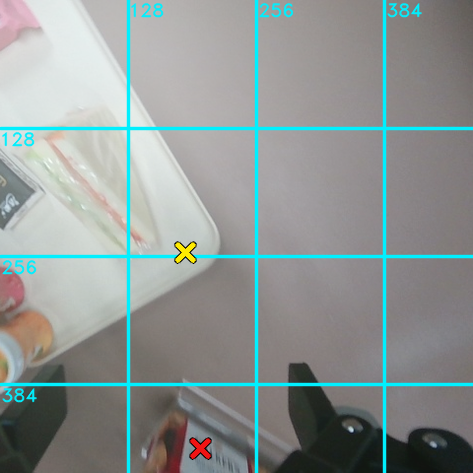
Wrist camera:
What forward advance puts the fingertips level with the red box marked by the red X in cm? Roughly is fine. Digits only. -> 18
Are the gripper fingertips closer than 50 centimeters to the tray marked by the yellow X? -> Yep.
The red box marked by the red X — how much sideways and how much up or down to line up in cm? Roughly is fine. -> 1 to the right, 17 down
